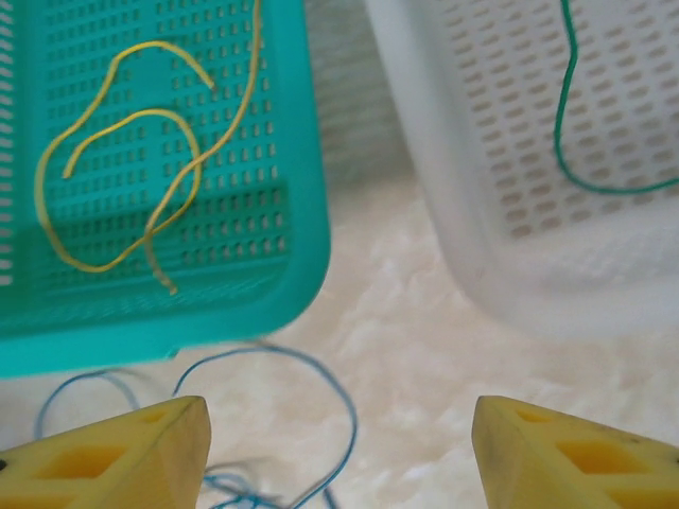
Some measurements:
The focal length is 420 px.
Only counting the approach direction, the teal basket at pixel (246, 255) is forward of the fingertip plane by 163 mm.
The approach-axis offset between the TCP and the white basket at pixel (562, 260) is 134 mm.
The gripper's remaining advance to be level with the yellow length at pixel (198, 158) is 193 mm.
The side of the gripper that the white basket at pixel (562, 260) is on is the right.
